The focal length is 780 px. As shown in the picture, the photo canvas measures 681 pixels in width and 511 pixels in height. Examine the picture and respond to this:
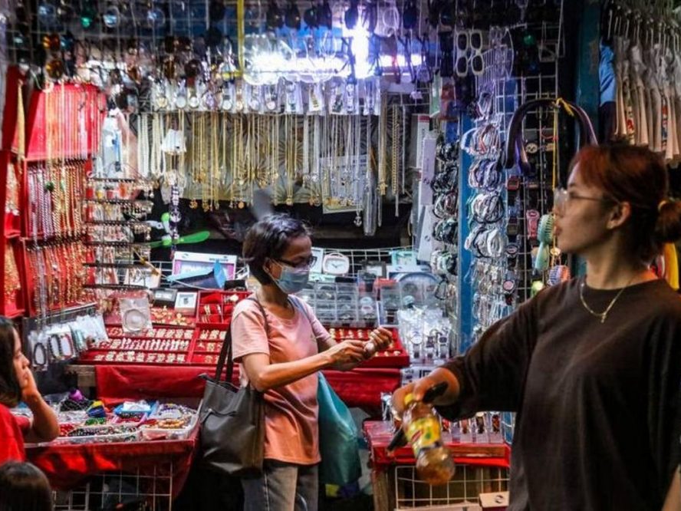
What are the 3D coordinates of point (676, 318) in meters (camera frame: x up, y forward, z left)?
(-0.13, 1.66, -0.71)

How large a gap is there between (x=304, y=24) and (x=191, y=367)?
182cm

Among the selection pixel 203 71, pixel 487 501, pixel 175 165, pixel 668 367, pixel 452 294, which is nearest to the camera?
pixel 668 367

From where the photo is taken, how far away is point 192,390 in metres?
4.05

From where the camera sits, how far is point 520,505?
1920mm

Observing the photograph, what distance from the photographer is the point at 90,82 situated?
416 centimetres

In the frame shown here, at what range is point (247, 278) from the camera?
5.36m

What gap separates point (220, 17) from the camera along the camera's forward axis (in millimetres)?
3336

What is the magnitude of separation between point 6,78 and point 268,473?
2.03 metres

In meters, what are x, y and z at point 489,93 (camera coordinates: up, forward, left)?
(0.80, 3.87, -0.74)

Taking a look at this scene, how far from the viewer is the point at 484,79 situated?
3.94 meters

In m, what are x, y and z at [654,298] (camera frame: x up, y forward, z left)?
(-0.09, 1.71, -0.69)

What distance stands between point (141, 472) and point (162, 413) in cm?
39

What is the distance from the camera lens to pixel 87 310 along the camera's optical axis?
4.23 metres

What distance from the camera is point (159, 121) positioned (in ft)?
19.7

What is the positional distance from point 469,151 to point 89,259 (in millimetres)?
2150

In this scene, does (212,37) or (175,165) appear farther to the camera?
(175,165)

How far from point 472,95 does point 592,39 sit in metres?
0.92

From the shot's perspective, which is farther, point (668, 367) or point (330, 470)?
point (330, 470)

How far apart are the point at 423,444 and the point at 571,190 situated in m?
0.69

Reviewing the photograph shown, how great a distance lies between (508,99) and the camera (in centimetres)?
365

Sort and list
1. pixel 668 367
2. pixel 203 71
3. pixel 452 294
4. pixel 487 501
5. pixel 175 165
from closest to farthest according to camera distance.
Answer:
1. pixel 668 367
2. pixel 487 501
3. pixel 203 71
4. pixel 452 294
5. pixel 175 165
